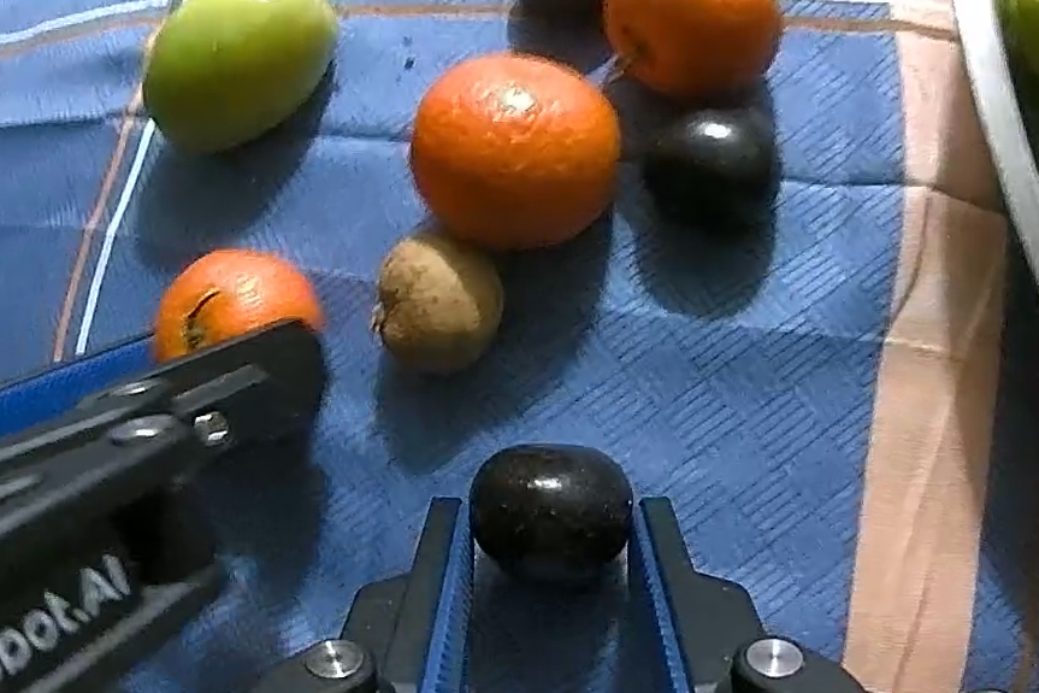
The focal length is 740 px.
Question: Distance of the small brown fruit near x=441, y=299 from the lens?
Answer: 13.1 centimeters

Question: Please work out how wide the small brown fruit near x=441, y=299 is.
Answer: 2.4 centimeters

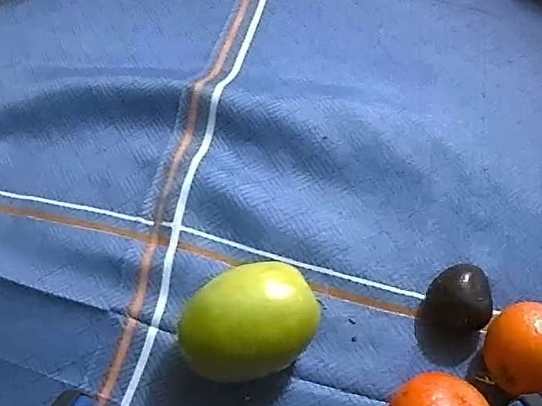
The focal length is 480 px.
Question: Distance of the smooth green apple near x=250, y=322 from the lens?
Answer: 15.6 centimeters

Question: Please work out how wide the smooth green apple near x=250, y=322 is.
Answer: 4.8 centimeters

